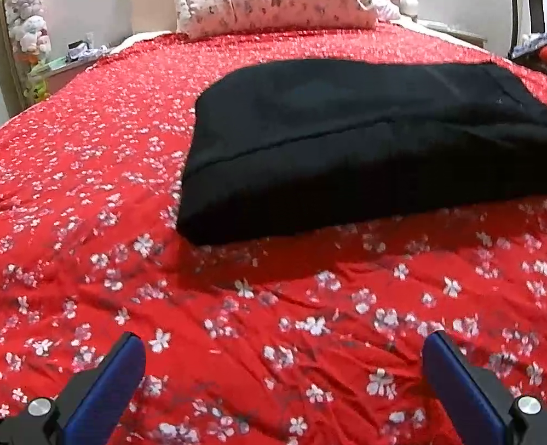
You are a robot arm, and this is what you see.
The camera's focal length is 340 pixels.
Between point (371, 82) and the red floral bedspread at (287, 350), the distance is 23.1 centimetres.
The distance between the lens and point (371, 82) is 26.3 centimetres.
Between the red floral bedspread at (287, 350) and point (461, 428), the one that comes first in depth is point (461, 428).
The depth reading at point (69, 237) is 18.3 centimetres.
